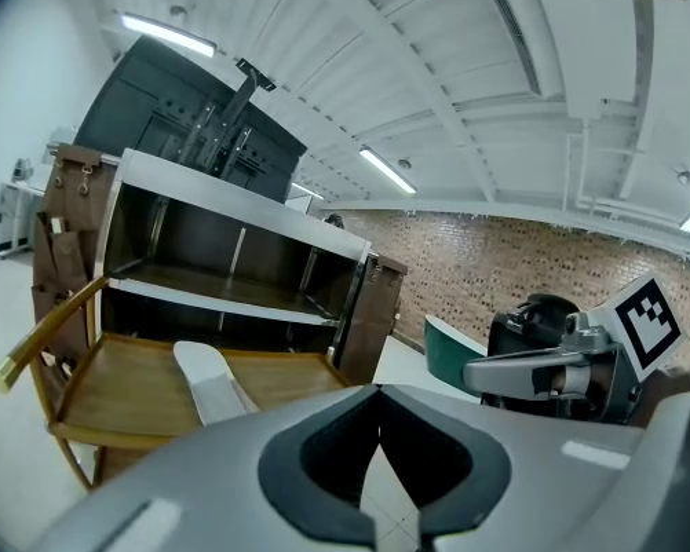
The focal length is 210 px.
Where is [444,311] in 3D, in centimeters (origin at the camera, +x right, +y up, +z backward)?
(162.0, -58.8, -312.5)

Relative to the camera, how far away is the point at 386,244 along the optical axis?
444.4 centimetres

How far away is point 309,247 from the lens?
43.09 inches

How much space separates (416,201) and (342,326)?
4.01 meters

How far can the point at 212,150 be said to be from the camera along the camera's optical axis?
0.86 metres

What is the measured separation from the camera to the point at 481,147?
214.5 centimetres

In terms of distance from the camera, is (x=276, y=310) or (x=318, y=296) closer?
(x=276, y=310)

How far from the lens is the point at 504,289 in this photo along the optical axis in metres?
2.48

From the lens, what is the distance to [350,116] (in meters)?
2.69

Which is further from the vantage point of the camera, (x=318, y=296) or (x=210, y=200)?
(x=318, y=296)

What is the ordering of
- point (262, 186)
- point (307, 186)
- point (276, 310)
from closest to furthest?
point (276, 310) → point (262, 186) → point (307, 186)

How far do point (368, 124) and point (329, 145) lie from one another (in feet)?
3.58

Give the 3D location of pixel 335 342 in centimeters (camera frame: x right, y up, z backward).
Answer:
(-3.9, -24.1, -74.0)

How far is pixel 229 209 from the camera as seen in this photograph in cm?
49.7

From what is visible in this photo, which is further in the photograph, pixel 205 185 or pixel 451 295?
pixel 451 295

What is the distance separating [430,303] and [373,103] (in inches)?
123.99

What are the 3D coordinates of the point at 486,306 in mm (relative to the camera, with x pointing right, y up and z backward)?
(2098, -441, -2627)

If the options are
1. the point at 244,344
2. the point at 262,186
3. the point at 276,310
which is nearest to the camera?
the point at 276,310

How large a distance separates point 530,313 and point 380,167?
3.00 m

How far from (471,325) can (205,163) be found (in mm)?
3436

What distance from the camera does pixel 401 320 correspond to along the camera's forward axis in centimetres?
369.1

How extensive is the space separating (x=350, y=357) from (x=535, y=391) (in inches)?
30.38

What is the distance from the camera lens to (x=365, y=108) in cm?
241.6
